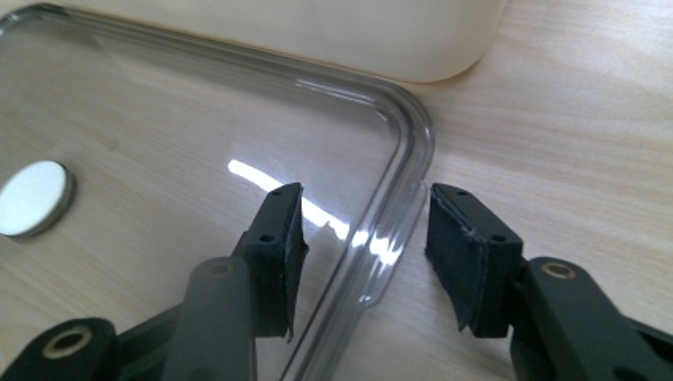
What's the length of the vector from the disc near <30, 197> to pixel <42, 161>? No need to be exact.

27 mm

Tell me the distance from the viewpoint to the disc near <30, 197>. No need to be exact.

148 mm

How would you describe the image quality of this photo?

The image is somewhat soft and grainy, but the main objects are still easy to make out.

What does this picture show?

Two black gripper fingers are positioned on either side of the edge of a clear plastic lid or tray on a light wood-grain surface, with a round white object at the left and a cream-coloured object at the top.

